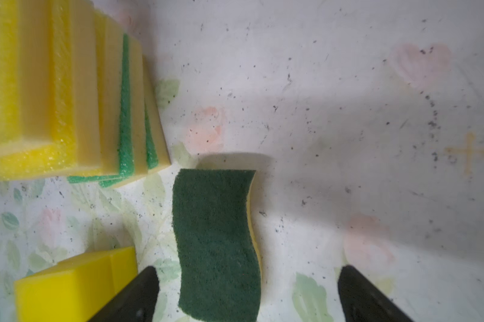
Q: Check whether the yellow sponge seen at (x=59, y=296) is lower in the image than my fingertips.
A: yes
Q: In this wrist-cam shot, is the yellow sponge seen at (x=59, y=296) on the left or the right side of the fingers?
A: left
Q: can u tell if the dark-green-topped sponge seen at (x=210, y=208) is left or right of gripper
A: left
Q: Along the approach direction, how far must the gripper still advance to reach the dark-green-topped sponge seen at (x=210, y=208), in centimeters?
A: 6.5 cm
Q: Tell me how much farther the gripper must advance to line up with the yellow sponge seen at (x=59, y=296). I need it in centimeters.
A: 3.5 cm
